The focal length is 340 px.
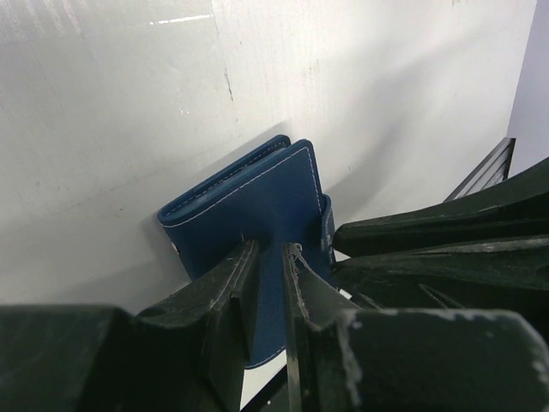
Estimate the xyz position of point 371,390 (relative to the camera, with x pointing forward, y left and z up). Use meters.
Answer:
(0.030, -0.008, -0.016)

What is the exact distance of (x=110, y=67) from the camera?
0.343 feet

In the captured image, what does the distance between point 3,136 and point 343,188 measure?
0.586ft

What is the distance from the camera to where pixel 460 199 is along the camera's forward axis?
160mm

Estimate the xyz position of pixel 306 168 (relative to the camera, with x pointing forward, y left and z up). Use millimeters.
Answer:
(154, -13, 19)

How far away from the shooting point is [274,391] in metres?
0.24

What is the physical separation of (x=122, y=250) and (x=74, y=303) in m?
0.03

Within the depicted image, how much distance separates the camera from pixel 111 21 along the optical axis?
10.1cm

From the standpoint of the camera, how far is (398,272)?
0.14 metres

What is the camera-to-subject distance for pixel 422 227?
0.15 meters

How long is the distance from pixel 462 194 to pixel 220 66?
0.41 meters

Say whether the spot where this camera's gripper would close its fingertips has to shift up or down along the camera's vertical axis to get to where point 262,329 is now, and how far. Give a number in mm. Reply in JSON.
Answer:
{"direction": "down", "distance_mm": 45}

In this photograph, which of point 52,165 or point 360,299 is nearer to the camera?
point 52,165

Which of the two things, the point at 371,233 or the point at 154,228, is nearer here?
the point at 154,228

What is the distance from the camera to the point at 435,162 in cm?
33.4

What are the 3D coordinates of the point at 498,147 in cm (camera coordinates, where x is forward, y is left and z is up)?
(51.3, -34.0, 9.6)

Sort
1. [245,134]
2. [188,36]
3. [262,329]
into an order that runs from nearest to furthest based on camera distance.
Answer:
[188,36], [245,134], [262,329]

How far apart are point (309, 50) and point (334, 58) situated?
0.068ft

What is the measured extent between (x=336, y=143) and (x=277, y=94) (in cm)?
6.0

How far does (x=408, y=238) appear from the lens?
0.16 metres

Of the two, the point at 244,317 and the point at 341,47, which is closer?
the point at 244,317

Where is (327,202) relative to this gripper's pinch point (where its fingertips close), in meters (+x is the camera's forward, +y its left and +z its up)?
(0.023, -0.030, 0.019)

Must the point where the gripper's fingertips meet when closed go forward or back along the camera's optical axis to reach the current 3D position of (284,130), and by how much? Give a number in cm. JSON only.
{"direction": "forward", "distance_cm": 1.9}

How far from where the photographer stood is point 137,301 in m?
0.14

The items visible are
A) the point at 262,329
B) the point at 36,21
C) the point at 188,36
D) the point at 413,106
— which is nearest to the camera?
the point at 36,21

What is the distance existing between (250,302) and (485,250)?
0.314 ft

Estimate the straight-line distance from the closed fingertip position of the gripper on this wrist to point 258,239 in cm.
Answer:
0.5
